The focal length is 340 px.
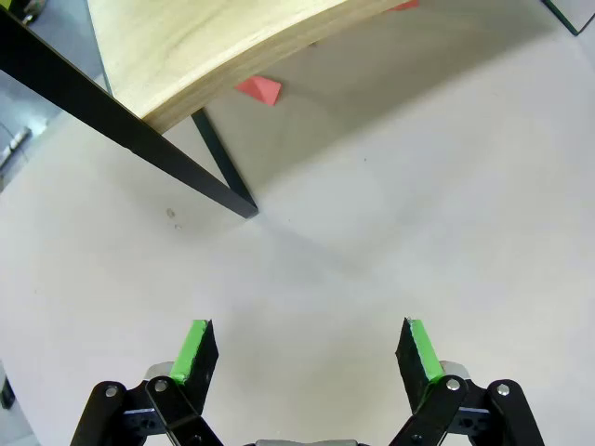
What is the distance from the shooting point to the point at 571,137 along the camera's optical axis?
0.745 feet

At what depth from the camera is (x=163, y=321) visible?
24.8cm

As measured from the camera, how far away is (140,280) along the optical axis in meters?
0.255

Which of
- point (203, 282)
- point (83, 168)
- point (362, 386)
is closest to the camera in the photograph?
point (362, 386)

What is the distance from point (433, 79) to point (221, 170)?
0.625ft

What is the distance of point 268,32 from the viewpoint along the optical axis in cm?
9.2

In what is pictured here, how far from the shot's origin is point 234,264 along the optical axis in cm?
24.7

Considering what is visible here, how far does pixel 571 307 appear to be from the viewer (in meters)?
0.211

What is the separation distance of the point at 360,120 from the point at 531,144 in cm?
14.9

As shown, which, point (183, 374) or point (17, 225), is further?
point (17, 225)

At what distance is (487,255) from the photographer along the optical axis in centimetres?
22.6

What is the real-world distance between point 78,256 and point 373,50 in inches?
12.79

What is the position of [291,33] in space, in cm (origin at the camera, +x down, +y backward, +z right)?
(-6.2, -9.6, -0.3)

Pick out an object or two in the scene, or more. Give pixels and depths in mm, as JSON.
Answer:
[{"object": "red scrap", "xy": [258, 90], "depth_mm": 265}, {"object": "black leg", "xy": [140, 139], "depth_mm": 99}]

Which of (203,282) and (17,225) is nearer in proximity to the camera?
(203,282)

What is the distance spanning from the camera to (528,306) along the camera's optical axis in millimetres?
217

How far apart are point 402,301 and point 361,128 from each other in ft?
0.437

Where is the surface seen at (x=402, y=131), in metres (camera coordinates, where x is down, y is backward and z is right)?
(-0.075, -0.246, 0.077)
